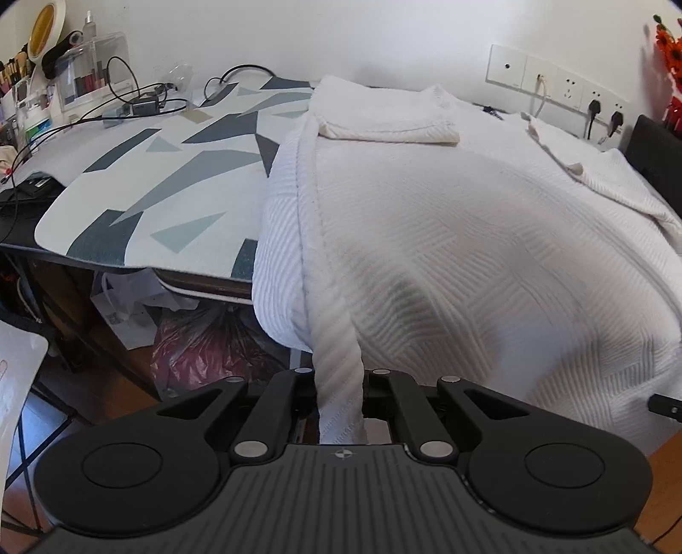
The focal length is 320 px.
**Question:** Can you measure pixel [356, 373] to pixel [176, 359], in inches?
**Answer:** 27.7 in

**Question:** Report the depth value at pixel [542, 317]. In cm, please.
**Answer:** 17.8 cm

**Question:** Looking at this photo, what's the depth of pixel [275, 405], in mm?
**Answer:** 78 mm

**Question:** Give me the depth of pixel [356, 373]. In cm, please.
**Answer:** 10.3 cm

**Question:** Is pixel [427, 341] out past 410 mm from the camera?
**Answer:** No

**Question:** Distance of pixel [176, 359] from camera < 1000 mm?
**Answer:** Yes

